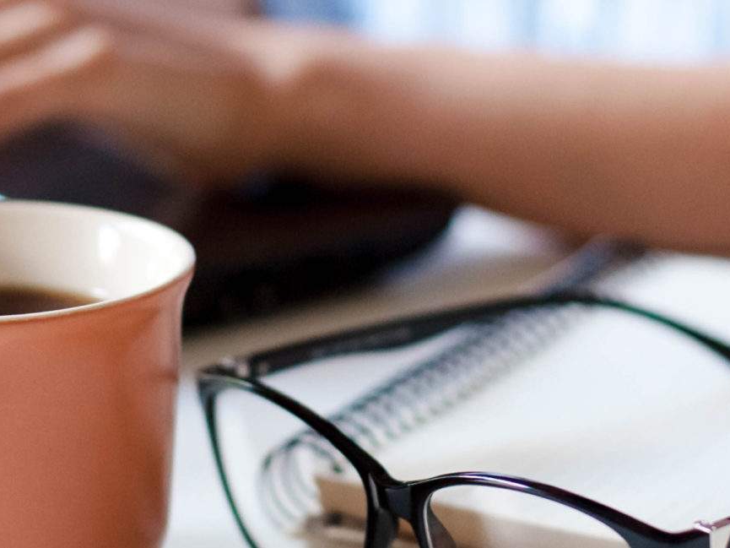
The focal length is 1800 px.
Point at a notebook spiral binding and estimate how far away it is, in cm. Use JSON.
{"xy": [432, 382], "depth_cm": 39.1}
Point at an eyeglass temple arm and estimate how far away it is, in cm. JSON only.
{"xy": [460, 317], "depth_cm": 40.3}
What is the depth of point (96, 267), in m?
0.342
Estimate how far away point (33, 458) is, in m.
0.300
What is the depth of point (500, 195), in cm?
59.6
